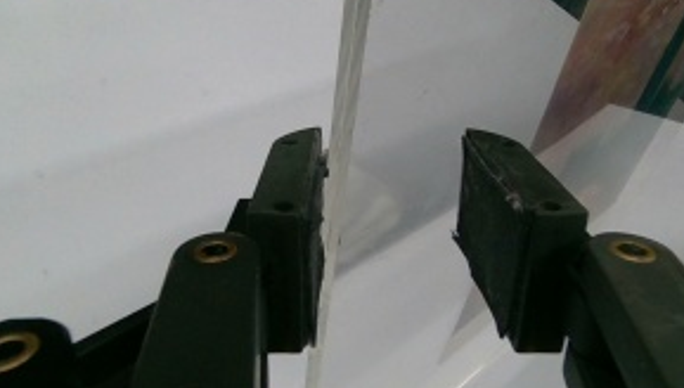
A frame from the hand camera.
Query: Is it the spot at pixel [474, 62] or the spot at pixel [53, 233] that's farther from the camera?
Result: the spot at pixel [53, 233]
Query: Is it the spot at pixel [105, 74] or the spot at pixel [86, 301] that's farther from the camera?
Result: the spot at pixel [105, 74]
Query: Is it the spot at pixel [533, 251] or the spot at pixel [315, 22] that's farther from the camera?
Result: the spot at pixel [315, 22]
